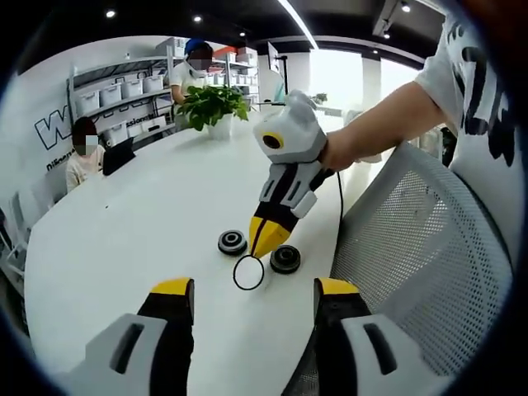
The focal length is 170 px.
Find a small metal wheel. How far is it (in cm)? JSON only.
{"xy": [232, 241], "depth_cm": 25.5}
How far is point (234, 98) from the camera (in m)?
0.73
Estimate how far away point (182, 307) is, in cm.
7.0
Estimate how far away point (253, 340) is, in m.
0.15
